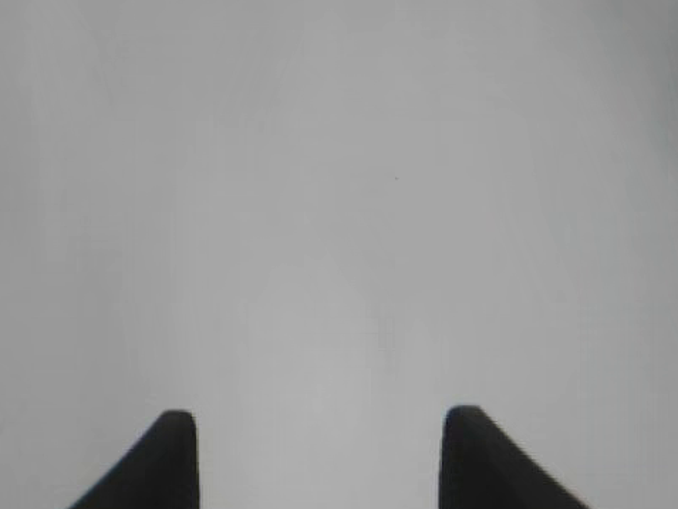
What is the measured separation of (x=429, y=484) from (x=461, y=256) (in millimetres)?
97

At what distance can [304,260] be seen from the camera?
0.973 feet

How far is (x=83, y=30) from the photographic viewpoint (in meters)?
0.293

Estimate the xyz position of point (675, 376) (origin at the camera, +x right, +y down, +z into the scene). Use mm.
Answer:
(140, 51, 300)

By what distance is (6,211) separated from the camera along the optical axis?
294 millimetres

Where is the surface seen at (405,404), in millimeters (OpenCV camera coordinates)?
(28, 64, 298)

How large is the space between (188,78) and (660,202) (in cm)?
20.4

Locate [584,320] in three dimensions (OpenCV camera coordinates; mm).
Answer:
(103, 28, 299)

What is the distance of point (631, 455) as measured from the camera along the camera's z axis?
11.83 inches

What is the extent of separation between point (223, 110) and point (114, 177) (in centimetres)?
5.5

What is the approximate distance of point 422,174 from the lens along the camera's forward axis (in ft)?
0.974

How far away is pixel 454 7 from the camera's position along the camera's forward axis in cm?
29.6

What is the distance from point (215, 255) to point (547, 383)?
0.150m

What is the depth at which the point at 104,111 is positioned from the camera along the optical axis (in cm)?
29.4

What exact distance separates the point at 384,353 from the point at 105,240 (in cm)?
12.8

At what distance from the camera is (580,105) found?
29.8cm

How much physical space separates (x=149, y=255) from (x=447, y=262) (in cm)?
12.6

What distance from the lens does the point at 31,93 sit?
0.293 m
